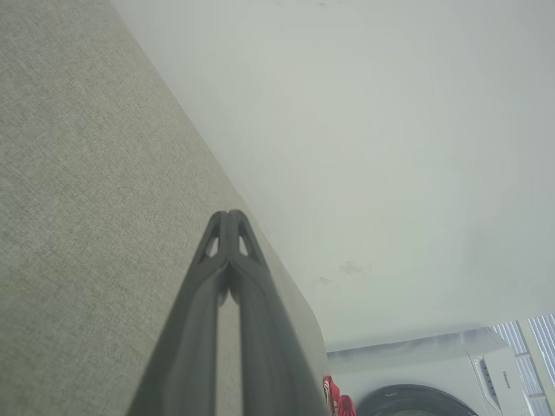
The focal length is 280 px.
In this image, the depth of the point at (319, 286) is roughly 39 in.
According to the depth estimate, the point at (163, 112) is 12 in from the camera.
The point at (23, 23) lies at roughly 7 in from the camera.
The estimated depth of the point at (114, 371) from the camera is 6 in.
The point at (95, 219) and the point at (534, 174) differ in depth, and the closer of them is the point at (95, 219).
